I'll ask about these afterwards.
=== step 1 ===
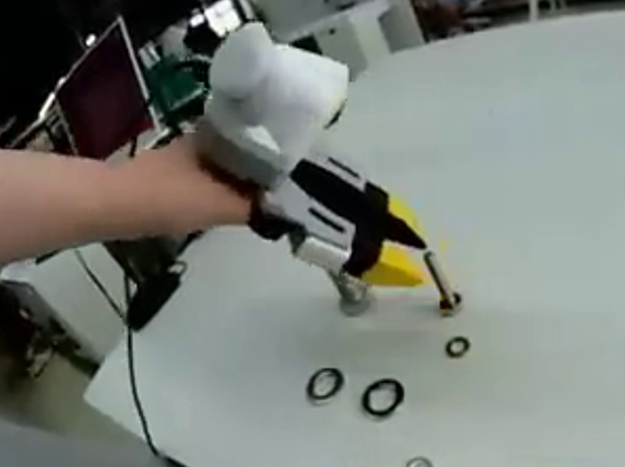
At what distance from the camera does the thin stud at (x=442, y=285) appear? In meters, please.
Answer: The thin stud at (x=442, y=285) is at a depth of 0.33 metres.
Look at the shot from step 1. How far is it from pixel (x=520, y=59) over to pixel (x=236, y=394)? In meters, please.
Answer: Taking depth into account, pixel (x=520, y=59) and pixel (x=236, y=394) are 0.78 metres apart.
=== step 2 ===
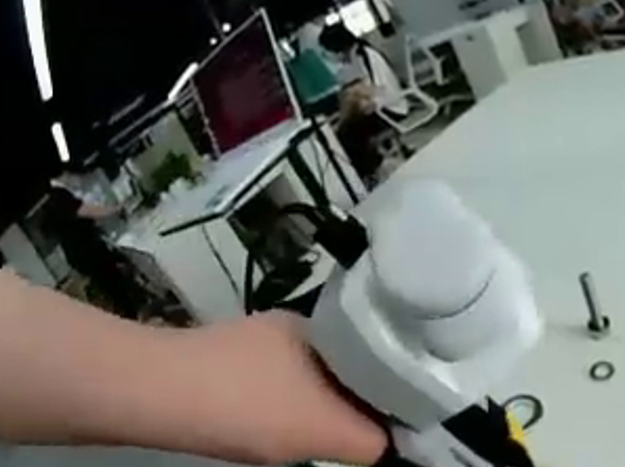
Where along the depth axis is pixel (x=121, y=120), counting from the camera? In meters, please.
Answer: Judging by eye, pixel (x=121, y=120) is 4.80 metres from the camera.
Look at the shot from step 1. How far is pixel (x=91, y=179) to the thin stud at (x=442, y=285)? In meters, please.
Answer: Straight-line distance, pixel (x=91, y=179) to the thin stud at (x=442, y=285): 0.26 metres.
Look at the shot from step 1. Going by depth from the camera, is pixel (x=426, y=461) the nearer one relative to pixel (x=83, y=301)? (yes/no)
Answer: yes
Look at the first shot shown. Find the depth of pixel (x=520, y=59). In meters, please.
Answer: The z-distance from the camera to pixel (x=520, y=59) is 0.77 metres.
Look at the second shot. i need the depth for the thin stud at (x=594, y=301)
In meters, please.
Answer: The camera sees the thin stud at (x=594, y=301) at a depth of 0.27 metres.
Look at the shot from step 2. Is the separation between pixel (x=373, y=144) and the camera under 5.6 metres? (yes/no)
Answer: yes
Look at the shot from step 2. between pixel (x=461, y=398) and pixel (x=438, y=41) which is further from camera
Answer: Checking pixel (x=461, y=398) against pixel (x=438, y=41), the farther from the camera turns out to be pixel (x=438, y=41).
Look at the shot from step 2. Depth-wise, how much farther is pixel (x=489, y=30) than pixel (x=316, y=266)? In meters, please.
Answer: Compared with pixel (x=316, y=266), pixel (x=489, y=30) is farther from the lens by 2.29 metres.
